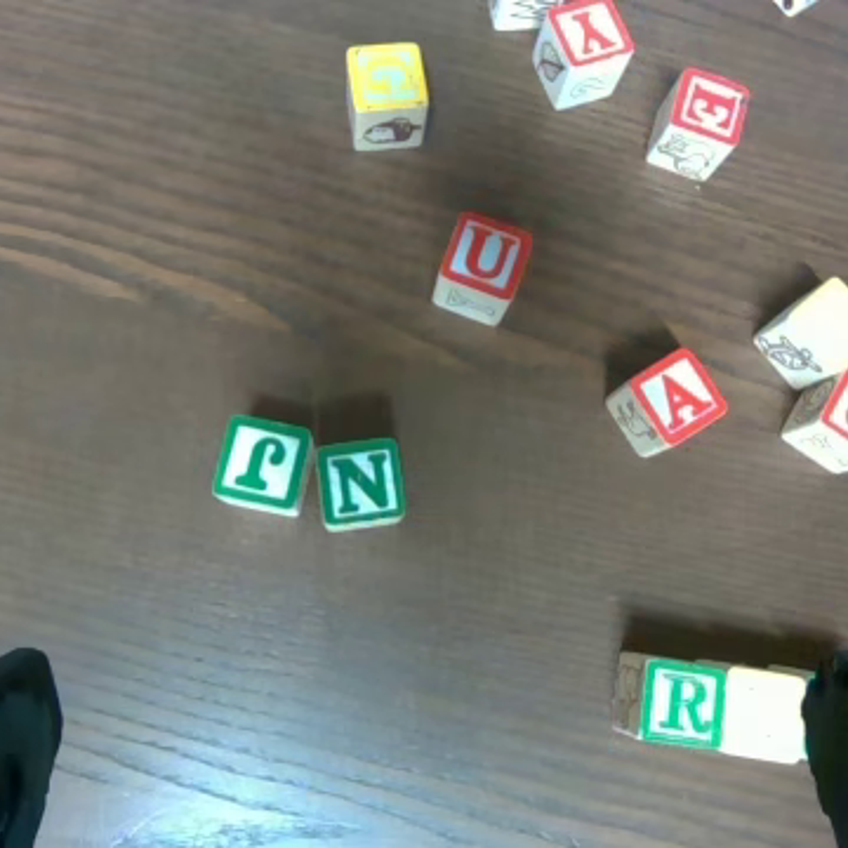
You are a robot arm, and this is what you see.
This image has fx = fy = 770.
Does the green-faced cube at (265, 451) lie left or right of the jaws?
left
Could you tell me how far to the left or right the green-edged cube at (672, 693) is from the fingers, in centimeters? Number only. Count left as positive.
-8.8
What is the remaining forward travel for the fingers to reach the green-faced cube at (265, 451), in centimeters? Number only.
17.0
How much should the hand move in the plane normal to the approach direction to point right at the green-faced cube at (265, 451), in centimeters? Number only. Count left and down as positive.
(5.6, 5.6)
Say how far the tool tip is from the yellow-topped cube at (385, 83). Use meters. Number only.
0.272
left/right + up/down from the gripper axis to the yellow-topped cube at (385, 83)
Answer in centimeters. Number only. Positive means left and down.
(1.5, -6.0)
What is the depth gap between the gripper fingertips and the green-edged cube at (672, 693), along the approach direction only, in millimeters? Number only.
129
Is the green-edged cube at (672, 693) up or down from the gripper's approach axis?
down
